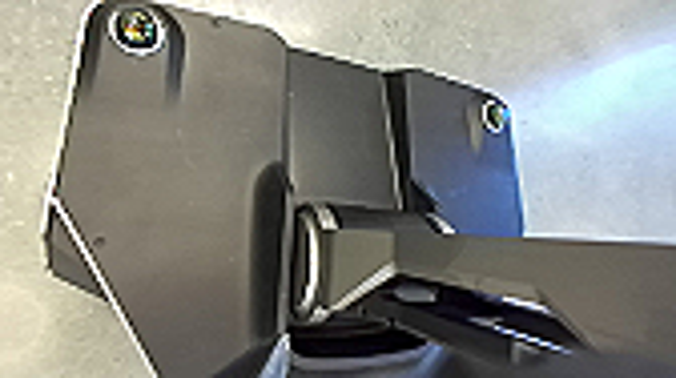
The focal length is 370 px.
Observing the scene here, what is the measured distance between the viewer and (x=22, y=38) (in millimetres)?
601

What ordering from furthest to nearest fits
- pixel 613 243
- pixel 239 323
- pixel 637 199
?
pixel 637 199, pixel 239 323, pixel 613 243

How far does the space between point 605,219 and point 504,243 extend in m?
1.361

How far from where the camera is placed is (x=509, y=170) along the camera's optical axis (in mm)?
632

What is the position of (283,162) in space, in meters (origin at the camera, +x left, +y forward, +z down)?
(0.066, 0.446, -0.032)

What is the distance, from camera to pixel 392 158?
56.3cm

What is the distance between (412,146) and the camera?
21.64 inches

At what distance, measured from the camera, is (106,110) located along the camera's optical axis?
0.382 m

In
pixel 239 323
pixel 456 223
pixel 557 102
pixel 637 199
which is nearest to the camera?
pixel 239 323

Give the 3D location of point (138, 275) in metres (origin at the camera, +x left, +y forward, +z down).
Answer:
(0.197, 0.362, 0.086)

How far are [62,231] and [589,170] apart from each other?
4.627ft

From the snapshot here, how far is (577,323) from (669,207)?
171.9 cm

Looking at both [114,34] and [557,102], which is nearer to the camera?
[114,34]

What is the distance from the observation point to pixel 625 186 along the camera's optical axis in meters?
1.299

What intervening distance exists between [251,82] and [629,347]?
1.410 feet

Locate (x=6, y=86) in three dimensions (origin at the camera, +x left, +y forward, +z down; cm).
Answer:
(53.7, 58.9, -16.7)

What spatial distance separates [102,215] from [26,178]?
0.362m

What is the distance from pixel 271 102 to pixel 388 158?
0.658 ft

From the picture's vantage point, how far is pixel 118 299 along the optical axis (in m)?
0.350

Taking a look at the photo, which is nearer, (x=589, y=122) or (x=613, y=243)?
(x=613, y=243)

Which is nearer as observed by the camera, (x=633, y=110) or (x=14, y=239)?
(x=14, y=239)

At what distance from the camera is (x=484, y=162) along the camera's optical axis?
24.03 inches

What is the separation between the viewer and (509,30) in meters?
1.099
